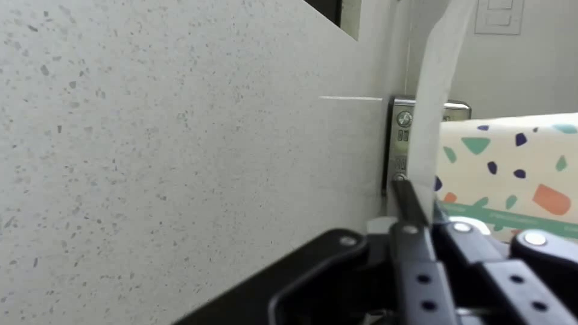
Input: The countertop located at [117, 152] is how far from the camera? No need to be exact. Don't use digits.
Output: Twenty-six centimetres
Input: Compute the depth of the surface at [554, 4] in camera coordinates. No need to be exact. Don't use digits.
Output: One hundred eighteen centimetres
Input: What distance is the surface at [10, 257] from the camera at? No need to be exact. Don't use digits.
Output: Twenty centimetres
